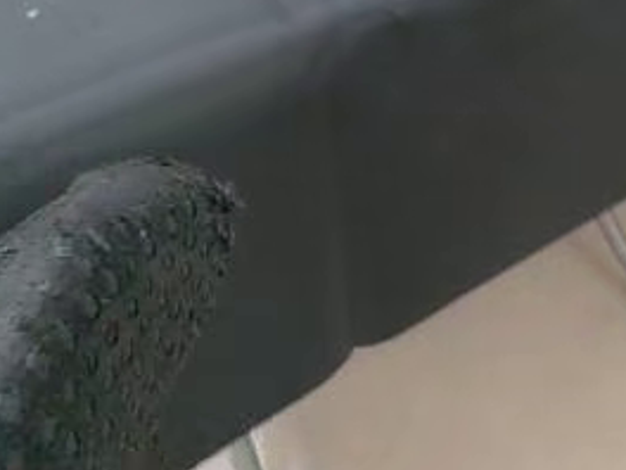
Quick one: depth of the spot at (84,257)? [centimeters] Approx. 7.8 cm.
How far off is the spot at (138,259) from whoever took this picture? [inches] Approx. 3.3 in.
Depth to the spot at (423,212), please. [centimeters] Approx. 27.2 cm.
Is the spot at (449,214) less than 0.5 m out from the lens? Yes.
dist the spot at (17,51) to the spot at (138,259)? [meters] Approx. 0.144 m.
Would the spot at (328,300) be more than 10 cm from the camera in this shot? Yes.
